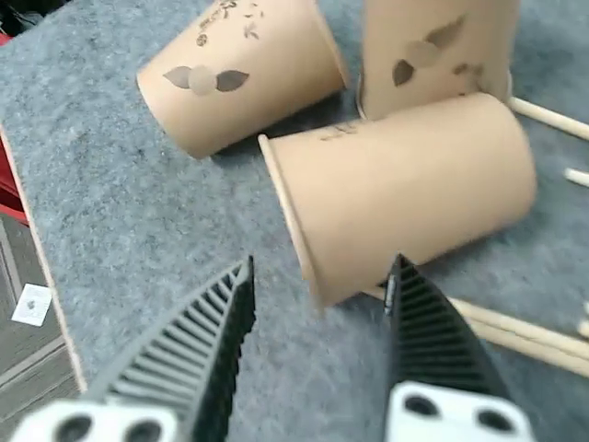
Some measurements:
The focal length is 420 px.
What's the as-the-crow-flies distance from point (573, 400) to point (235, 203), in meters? 0.158 m
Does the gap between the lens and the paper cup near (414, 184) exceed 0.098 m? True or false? True
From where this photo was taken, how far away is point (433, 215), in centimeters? 14.6 cm
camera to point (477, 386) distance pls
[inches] 3.2 in
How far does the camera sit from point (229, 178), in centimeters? 20.8 cm
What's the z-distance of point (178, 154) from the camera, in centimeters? 21.9 cm
